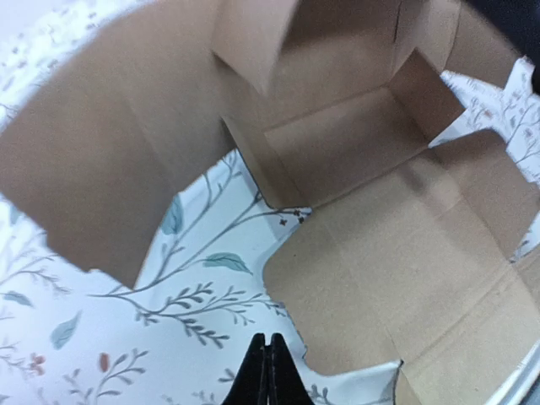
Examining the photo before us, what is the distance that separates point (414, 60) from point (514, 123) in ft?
0.47

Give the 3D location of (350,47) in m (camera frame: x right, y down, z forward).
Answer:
(0.052, -0.094, 0.158)

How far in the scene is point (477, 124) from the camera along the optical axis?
19.7cm

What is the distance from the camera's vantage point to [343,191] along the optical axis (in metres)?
0.17

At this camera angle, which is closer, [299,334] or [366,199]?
[299,334]

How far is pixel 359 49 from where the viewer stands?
161 millimetres

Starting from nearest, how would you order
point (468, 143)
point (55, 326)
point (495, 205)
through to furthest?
point (55, 326)
point (495, 205)
point (468, 143)

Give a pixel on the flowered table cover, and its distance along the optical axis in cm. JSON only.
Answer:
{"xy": [127, 313], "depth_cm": 13.7}

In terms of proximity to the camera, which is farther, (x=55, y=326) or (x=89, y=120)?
(x=55, y=326)

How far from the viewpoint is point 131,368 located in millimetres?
123

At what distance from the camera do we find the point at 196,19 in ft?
0.32

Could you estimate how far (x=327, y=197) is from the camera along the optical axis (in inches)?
6.59

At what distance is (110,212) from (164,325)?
67mm

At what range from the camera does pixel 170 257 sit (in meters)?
0.15

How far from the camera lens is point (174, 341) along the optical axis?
13.1 cm

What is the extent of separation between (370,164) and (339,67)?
0.215ft

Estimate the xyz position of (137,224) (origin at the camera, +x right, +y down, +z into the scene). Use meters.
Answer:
(-0.064, 0.013, 0.131)

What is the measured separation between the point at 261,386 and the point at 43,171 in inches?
3.73
